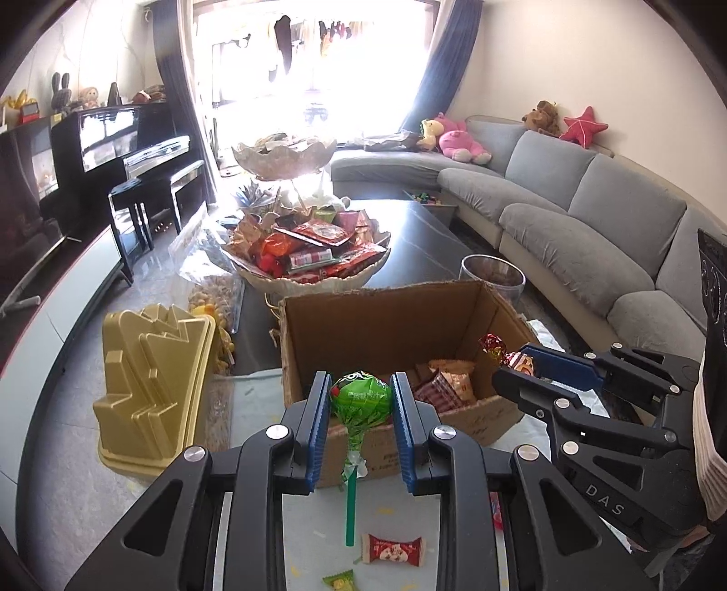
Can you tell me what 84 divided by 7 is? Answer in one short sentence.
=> 84 divided by 7 is 12.
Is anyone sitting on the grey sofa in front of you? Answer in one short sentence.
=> No, nobody is sitting on the sofa.
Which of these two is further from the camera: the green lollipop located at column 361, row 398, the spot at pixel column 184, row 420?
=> The spot at pixel column 184, row 420
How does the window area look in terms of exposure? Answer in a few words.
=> Very bright and overexposed
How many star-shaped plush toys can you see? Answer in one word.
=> One
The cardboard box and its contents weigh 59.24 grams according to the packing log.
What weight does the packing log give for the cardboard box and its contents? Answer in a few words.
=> 59.24 grams
